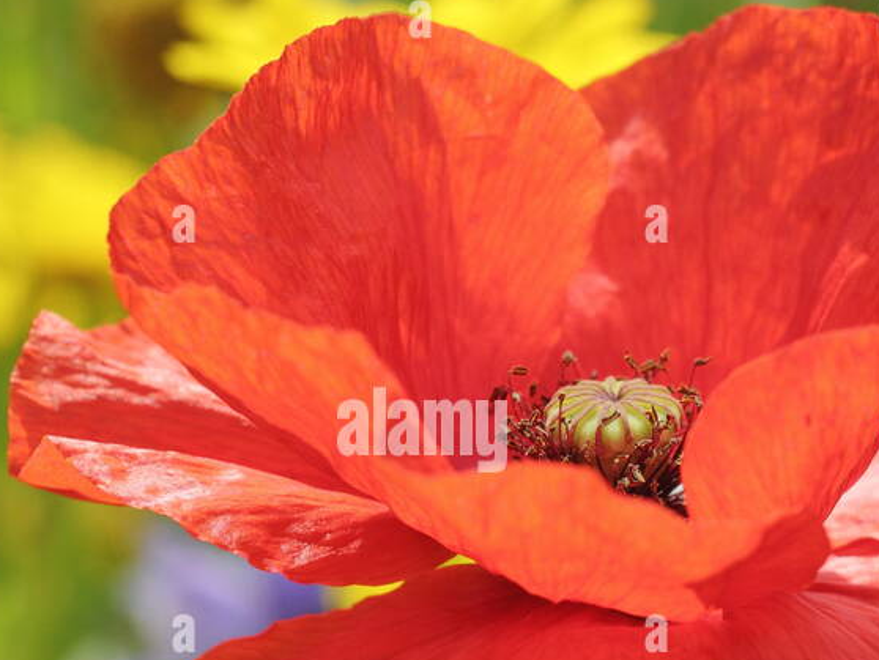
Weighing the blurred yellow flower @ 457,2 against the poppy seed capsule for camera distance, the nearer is the poppy seed capsule.
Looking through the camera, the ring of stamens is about 7.7 in away.
